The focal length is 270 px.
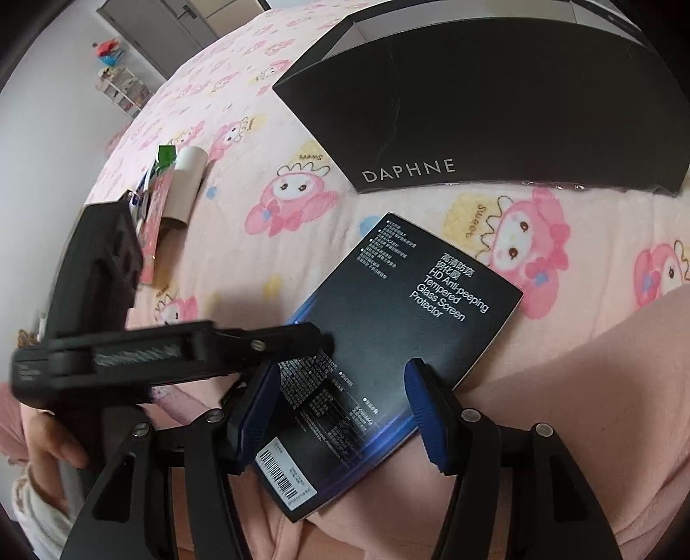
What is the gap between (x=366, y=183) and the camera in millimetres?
197

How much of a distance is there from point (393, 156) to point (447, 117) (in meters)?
0.050

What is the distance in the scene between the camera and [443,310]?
0.124 meters

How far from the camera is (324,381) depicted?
0.448 ft

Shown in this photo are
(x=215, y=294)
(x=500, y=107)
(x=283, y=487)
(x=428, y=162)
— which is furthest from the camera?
(x=215, y=294)

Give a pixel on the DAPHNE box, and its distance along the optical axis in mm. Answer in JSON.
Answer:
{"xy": [496, 112], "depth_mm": 104}

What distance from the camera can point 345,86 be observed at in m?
0.117

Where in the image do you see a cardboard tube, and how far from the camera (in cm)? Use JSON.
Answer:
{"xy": [187, 185], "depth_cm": 25.0}

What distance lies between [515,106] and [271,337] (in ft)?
0.590

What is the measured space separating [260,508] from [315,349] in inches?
5.43

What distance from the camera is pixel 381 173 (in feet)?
0.599

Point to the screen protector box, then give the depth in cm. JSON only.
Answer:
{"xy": [388, 336], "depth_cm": 13.1}

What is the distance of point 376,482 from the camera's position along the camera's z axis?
130 millimetres

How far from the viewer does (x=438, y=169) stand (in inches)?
6.42

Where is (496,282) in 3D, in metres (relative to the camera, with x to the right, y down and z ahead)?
(0.079, -0.006, 0.119)

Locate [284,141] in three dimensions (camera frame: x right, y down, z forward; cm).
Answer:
(-5.9, -16.0, 24.2)

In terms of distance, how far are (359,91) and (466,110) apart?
6.2 cm

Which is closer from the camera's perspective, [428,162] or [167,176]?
[428,162]

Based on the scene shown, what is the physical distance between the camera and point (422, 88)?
10.7 cm

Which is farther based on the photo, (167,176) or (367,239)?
(167,176)
